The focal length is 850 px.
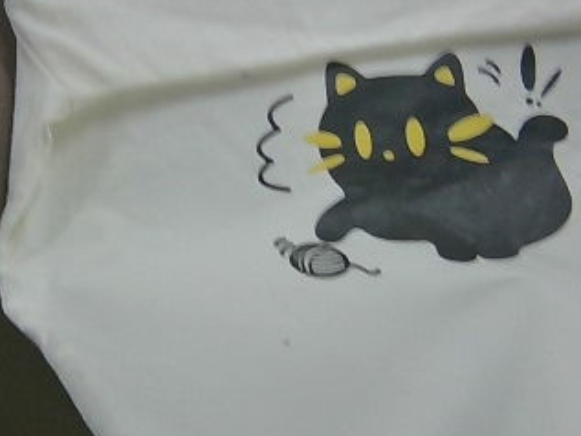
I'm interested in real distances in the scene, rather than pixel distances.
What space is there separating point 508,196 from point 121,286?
7.73 inches

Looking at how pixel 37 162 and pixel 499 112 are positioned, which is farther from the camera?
pixel 499 112

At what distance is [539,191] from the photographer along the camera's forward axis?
440 mm

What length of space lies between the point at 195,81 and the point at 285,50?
49 mm

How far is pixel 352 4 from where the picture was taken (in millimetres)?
440

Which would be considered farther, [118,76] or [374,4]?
[374,4]

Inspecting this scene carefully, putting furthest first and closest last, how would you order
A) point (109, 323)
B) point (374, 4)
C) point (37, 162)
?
point (374, 4) → point (37, 162) → point (109, 323)

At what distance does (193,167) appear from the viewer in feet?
1.34

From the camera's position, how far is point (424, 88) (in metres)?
0.44

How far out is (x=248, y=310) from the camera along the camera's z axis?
37.1 centimetres

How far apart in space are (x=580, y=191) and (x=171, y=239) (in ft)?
0.69

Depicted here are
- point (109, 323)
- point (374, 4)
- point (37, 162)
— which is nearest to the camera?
point (109, 323)

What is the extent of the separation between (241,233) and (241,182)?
0.03 metres

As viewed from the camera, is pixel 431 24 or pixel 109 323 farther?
pixel 431 24

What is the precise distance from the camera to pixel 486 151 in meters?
0.44

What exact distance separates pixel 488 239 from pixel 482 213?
0.043 ft

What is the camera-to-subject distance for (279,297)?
378 millimetres

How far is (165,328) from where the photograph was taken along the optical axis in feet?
1.19

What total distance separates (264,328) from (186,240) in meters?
0.06

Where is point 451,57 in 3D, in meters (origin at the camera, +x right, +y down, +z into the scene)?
(0.083, -0.084, 0.449)

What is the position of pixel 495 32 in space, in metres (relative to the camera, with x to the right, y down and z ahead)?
(0.107, -0.098, 0.454)

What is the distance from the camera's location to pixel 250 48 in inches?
16.62

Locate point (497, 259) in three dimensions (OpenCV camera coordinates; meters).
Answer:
(0.100, 0.020, 0.424)
